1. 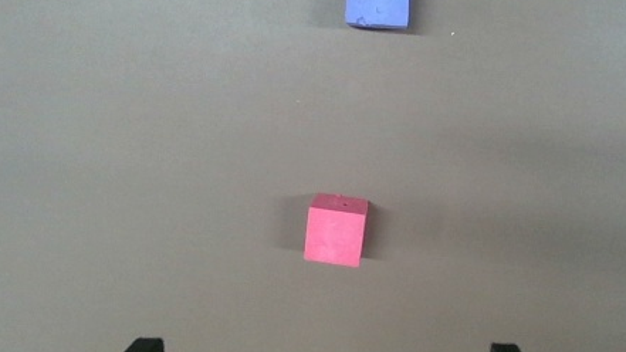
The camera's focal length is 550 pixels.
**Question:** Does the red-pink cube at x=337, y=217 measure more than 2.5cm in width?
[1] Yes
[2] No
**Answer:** 1

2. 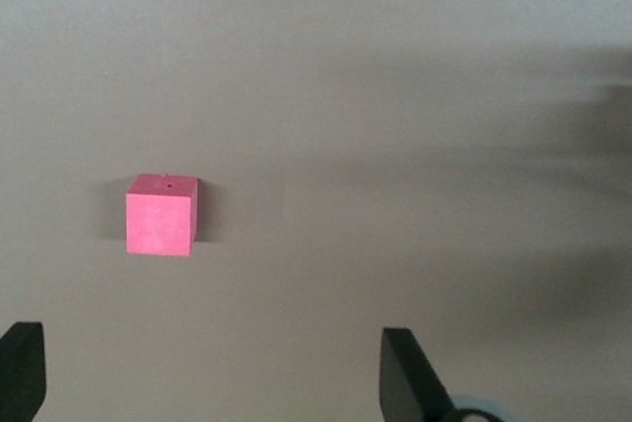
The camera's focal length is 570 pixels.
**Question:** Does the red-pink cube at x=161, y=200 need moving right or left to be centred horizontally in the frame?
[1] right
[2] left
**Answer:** 1

